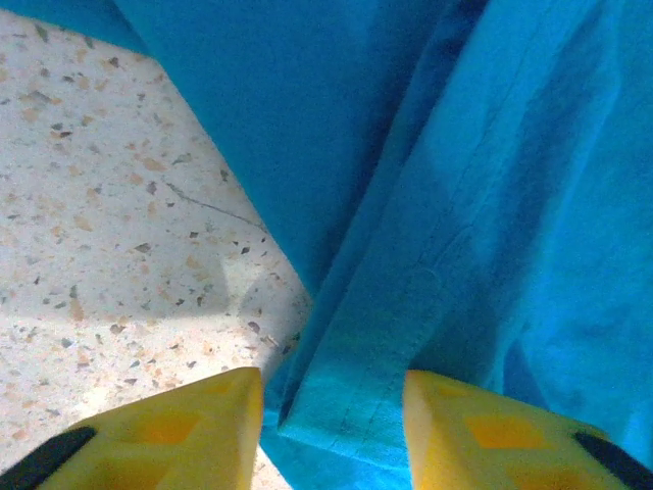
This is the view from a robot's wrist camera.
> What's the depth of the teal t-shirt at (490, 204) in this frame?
Depth: 86 mm.
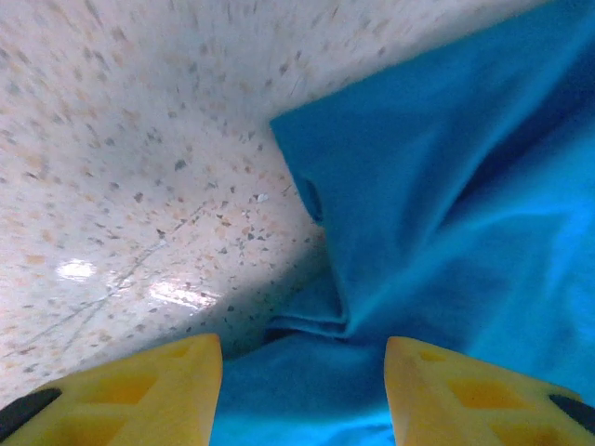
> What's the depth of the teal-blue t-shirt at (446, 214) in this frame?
Depth: 130 mm.
